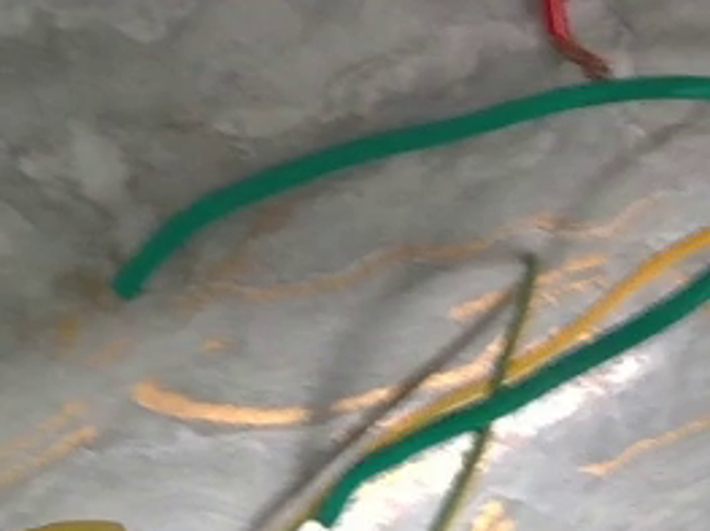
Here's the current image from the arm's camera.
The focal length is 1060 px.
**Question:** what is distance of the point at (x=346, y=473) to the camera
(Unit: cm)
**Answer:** About 13.9 cm.

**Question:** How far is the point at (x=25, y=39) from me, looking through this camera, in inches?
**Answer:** Depth: 4.7 in.

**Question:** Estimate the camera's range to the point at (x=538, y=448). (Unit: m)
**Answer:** 0.145 m from the camera.

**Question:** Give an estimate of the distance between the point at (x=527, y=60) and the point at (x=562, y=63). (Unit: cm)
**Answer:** Roughly 0.5 cm in a straight line.

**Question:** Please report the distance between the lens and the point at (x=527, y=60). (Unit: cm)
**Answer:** The depth is 13.2 cm.

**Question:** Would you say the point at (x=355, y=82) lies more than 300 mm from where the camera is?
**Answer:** No

